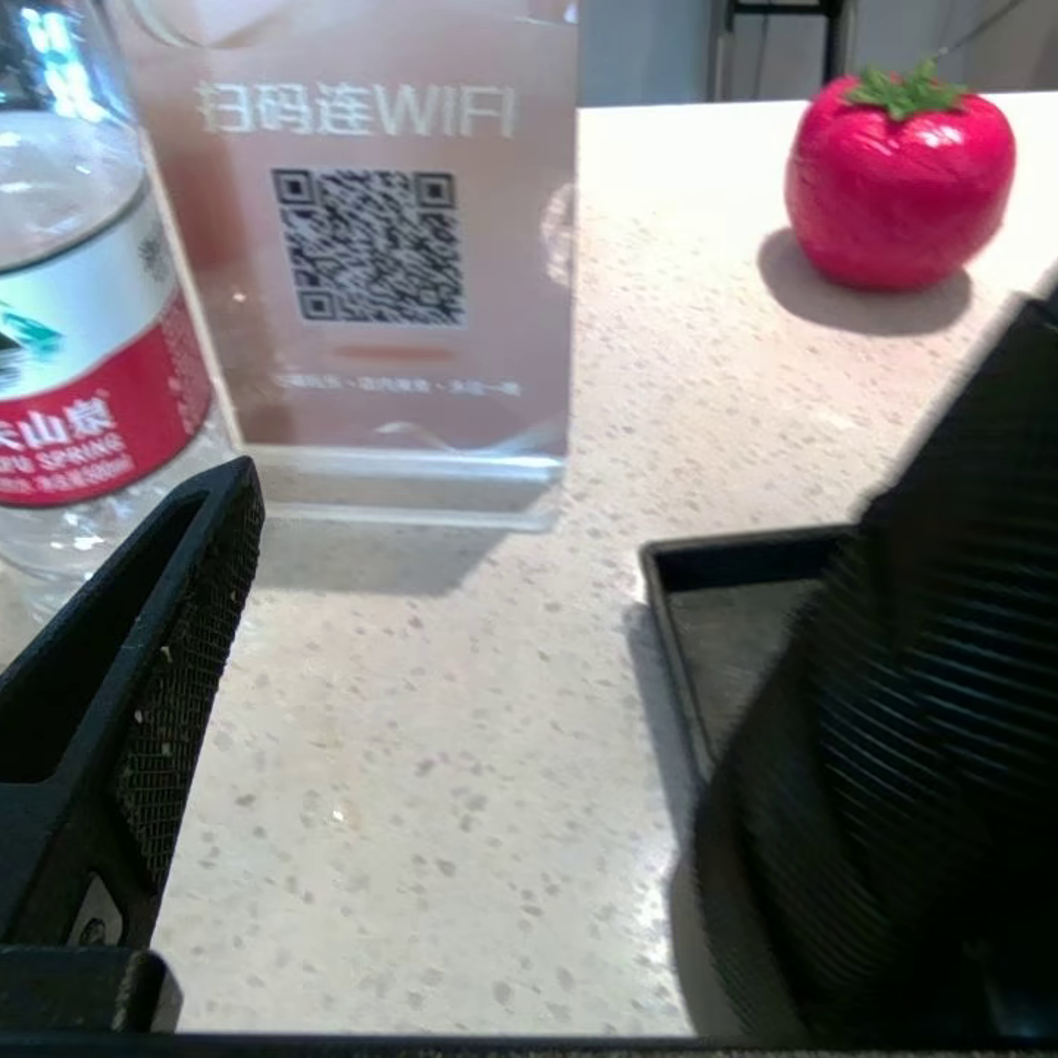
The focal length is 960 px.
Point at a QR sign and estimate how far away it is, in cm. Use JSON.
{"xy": [371, 218], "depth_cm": 23.9}
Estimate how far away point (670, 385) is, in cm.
33.3
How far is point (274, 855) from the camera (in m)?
0.22
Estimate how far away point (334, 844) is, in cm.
22.1
